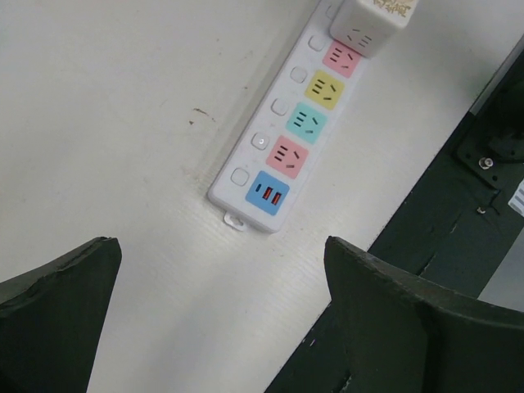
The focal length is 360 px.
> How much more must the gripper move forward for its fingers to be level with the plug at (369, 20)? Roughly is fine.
26 centimetres
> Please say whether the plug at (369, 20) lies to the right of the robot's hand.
yes
